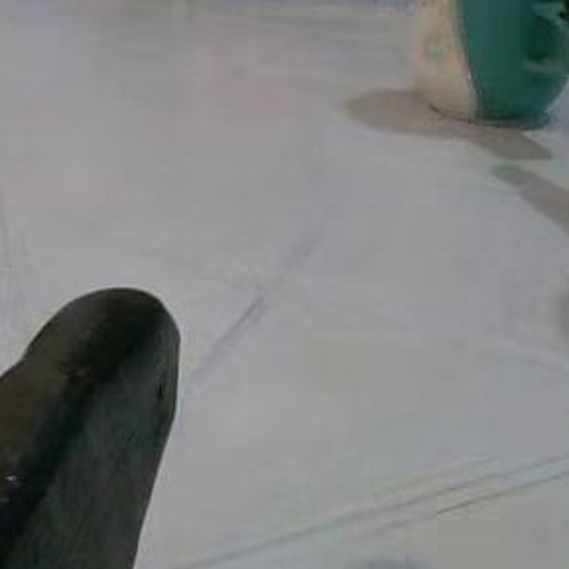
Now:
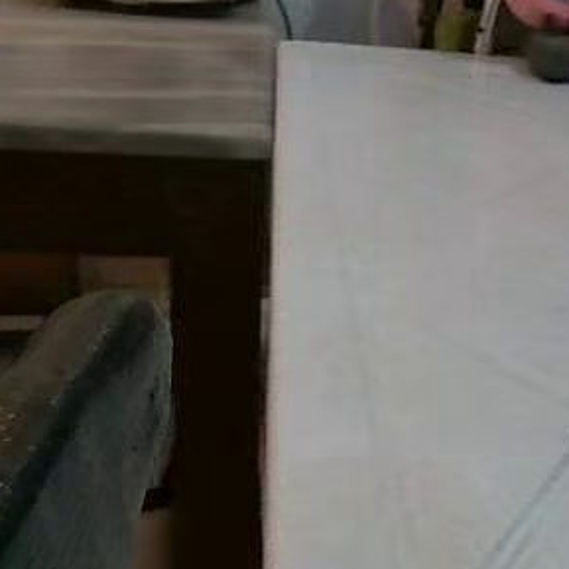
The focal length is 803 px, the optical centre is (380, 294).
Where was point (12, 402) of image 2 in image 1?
on the gripper
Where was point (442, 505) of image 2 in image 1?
hidden
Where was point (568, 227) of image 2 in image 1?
[251, 120]
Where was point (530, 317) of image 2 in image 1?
[205, 208]
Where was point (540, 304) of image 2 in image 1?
[216, 194]
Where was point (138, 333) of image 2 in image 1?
on the gripper
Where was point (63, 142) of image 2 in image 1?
out of view
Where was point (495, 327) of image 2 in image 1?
[166, 223]
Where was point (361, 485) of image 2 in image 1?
hidden
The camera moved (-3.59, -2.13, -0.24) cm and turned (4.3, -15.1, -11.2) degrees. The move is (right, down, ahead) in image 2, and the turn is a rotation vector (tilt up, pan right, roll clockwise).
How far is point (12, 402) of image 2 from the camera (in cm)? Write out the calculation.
In image 1: it moves with the camera, so can't triangulate
Estimated depth ≈ 7.1 cm
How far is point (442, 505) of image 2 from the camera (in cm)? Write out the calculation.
In image 1: hidden, so can't triangulate
Estimated depth ≈ 19.6 cm
